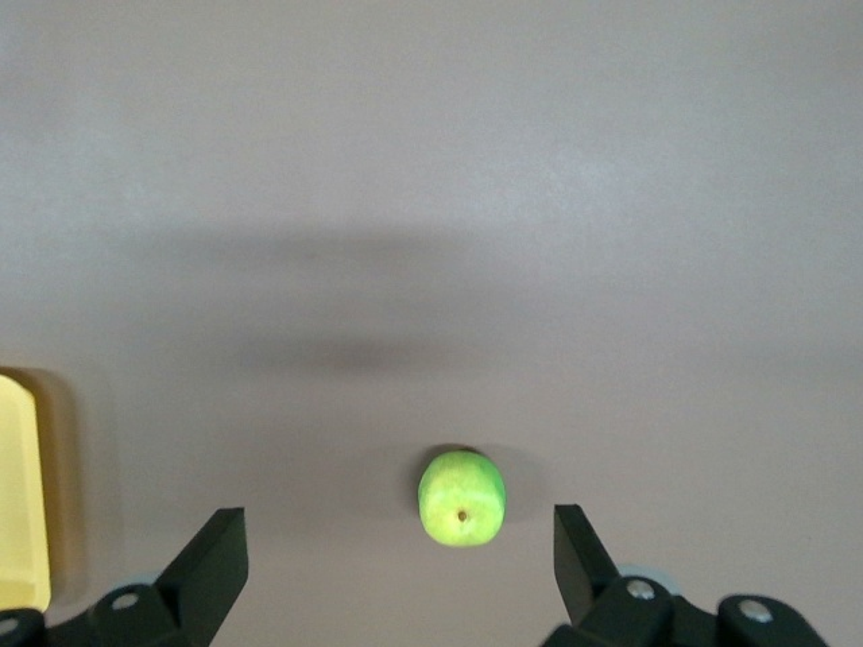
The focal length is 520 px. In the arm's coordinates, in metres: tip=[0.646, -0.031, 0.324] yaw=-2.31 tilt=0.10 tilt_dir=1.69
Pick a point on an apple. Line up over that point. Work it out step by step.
Apple: at (463, 492)
Spot straight below the gripper: (441, 324)
Offset right in the picture ~ 0.019 m
Offset up in the picture ~ -0.135 m
Picture right, in the arm's axes = (cos(yaw), sin(yaw)) = (cos(-2.31), sin(-2.31)) = (-0.674, -0.739)
Picture up, in the arm's axes = (-sin(yaw), cos(yaw)) = (0.739, -0.674)
Move = offset right * picture right + offset up * picture up = 0.019 * (-0.674, -0.739) + (-0.135) * (0.739, -0.674) = (-0.113, 0.077) m
New position = tip + move = (0.646, -0.031) + (-0.113, 0.077) = (0.533, 0.046) m
Length of the move = sqrt((-0.113)**2 + 0.077**2) = 0.137 m
Lined up before the move (within 0.02 m)? 0.137 >= 0.02, so no
